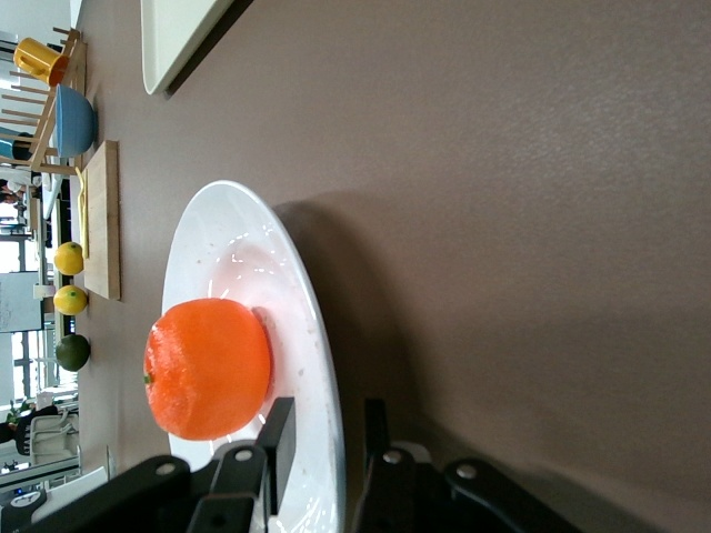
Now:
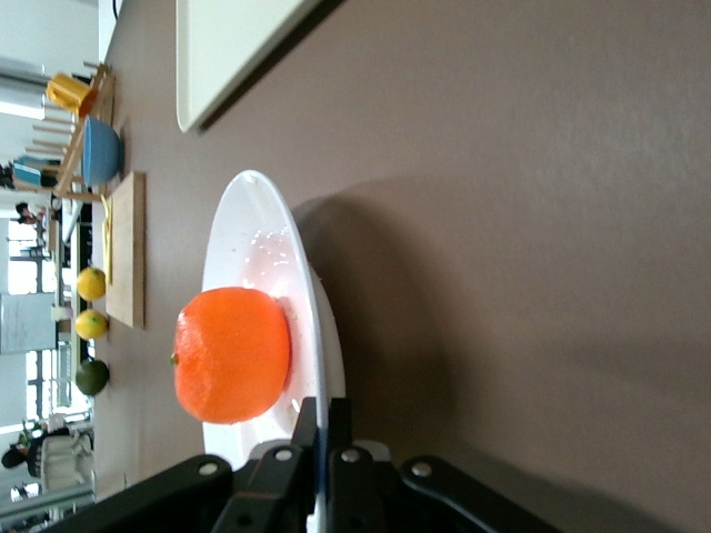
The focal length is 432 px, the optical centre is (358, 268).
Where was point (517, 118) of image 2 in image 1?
[458, 59]
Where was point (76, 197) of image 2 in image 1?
[51, 170]
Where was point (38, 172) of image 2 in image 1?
[9, 143]
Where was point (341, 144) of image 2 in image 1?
[297, 99]
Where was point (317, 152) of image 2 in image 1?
[275, 109]
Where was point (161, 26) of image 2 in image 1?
out of view
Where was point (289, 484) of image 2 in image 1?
on the gripper
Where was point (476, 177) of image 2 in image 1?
[420, 123]
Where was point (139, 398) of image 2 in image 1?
[118, 370]
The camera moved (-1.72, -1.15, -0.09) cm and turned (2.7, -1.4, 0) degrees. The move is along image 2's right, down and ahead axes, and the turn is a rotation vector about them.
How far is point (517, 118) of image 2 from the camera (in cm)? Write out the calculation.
Match in image 1: (458, 59)
Lens distortion: small
Corrected for the turn = (458, 59) rotated by (-2.7, 1.4, 0) degrees = (467, 82)
Disparity in x = 467 − 517 = -50 px
Pixels from centre = 467 − 358 = 109 px
Depth = (focal length × move right − pixels from centre × move ahead) ÷ disparity = (432 × (-1.72) − 109 × (-0.09)) ÷ (-50) = (-743.04 − (-9.81)) ÷ (-50) = -733.23 ÷ (-50) = 14.7 cm
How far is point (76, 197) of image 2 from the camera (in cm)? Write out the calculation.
Match in image 1: (51, 170)
Lens distortion: small
Corrected for the turn = (51, 170) rotated by (-2.7, 1.4, 0) degrees = (69, 193)
Disparity in x = 69 − 76 = -7 px, too small to triangulate
Depth ≈ 102.3 cm
